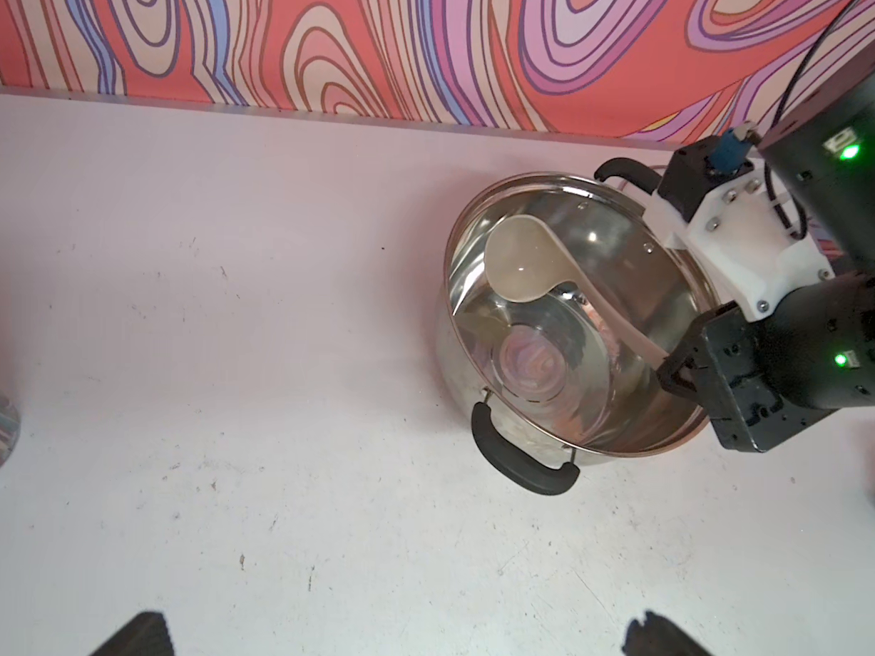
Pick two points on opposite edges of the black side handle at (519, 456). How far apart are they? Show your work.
True span ≈ 7.8 cm
Edge pixels: (471, 422), (567, 489)
Span in pixels = √((567 − 471)² + (489 − 422)²) = 117 px
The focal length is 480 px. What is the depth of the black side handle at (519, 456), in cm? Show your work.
Distance = focal length × true span ÷ span in pixels = 480 × 7.8 ÷ 117 = 32.0 cm
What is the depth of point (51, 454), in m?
0.387
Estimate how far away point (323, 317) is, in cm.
48.2
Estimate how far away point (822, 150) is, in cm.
16.0
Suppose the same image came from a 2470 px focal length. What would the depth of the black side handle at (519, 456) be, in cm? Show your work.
Distance = focal length × true span ÷ span in pixels = 2470 × 7.8 ÷ 117 = 164.7 cm
